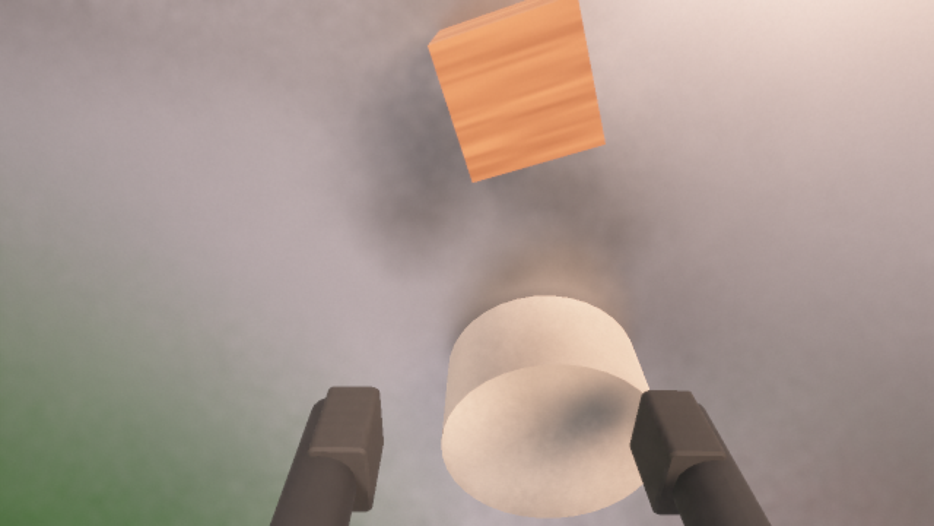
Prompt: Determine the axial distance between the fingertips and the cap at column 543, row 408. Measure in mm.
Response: roughly 11 millimetres

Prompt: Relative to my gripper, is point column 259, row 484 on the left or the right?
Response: left

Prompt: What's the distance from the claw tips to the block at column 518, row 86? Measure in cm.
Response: roughly 6 centimetres

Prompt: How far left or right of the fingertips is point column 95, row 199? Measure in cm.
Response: left 10 centimetres

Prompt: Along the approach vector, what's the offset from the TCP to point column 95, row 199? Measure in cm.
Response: roughly 4 centimetres

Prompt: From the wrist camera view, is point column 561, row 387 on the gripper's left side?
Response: no

